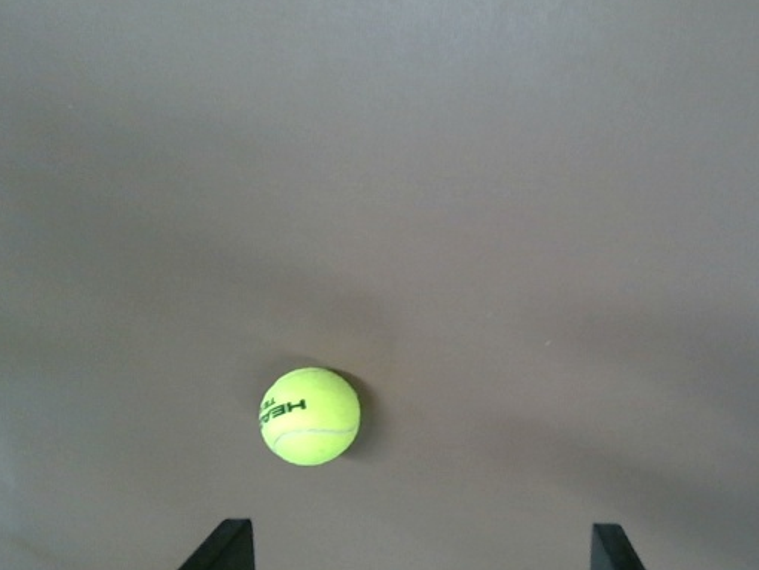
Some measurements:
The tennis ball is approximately 66 millimeters in width.
